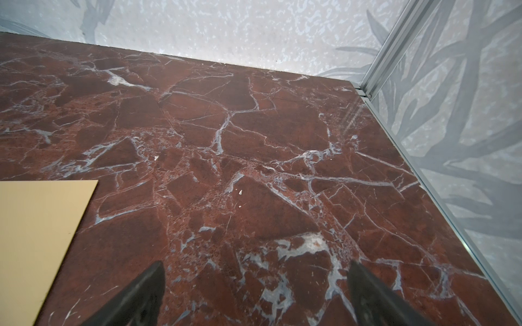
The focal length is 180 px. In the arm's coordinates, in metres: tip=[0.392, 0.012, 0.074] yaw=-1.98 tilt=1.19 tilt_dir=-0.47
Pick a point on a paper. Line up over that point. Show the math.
Paper: pixel (42, 207)
Where the gripper would land: (244, 292)
Gap right in the picture ≈ -0.179 m
Gap up in the picture ≈ 0.053 m
Picture right, in the arm's axes = (cos(yaw), sin(yaw)) = (cos(-1.98), sin(-1.98)) = (-0.398, -0.917)
Picture up, in the arm's axes = (-sin(yaw), cos(yaw)) = (0.917, -0.398)
Move = gap right × picture right + gap up × picture up = -0.179 × (-0.398, -0.917) + 0.053 × (0.917, -0.398) = (0.120, 0.143) m
Goal = tip + move = (0.392, 0.012) + (0.120, 0.143) = (0.512, 0.155) m
Length of the move = √(0.120² + 0.143²) = 0.187 m
Lined up before moving (within 0.02 m)? 0.187 ≥ 0.02, so no
